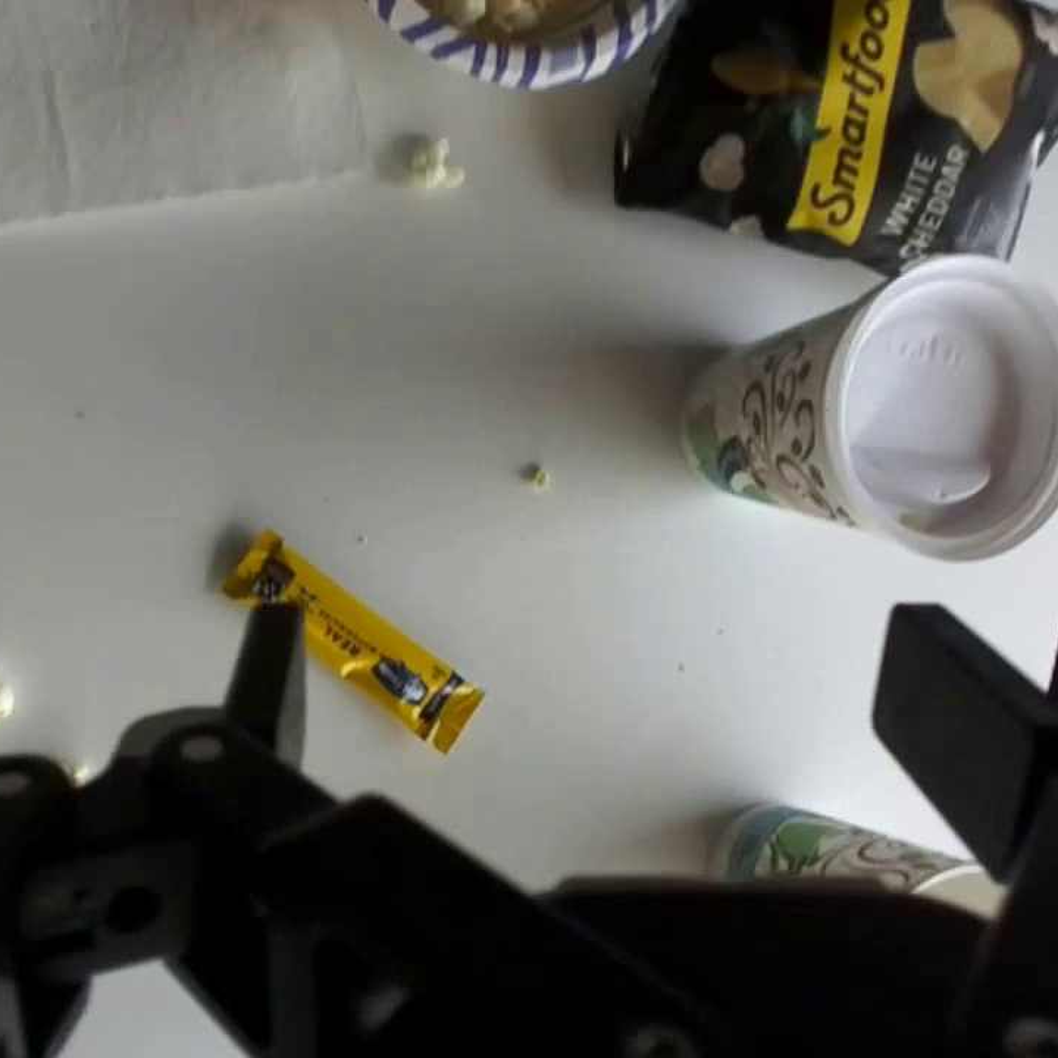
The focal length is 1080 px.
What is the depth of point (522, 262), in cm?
42.2
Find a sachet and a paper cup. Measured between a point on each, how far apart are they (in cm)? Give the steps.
Sachet: at (379, 661), depth ≈ 40.6 cm
Paper cup: at (820, 847), depth ≈ 40.7 cm
Offset across the image ≈ 18.1 cm
Depth offset = 40.7 - 40.6 = 0.1 cm
Distance = √(offset across the image² + depth offset²) = √(18.1² + 0.1²) = 18.1 cm
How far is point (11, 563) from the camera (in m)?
0.385
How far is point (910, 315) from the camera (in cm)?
33.1
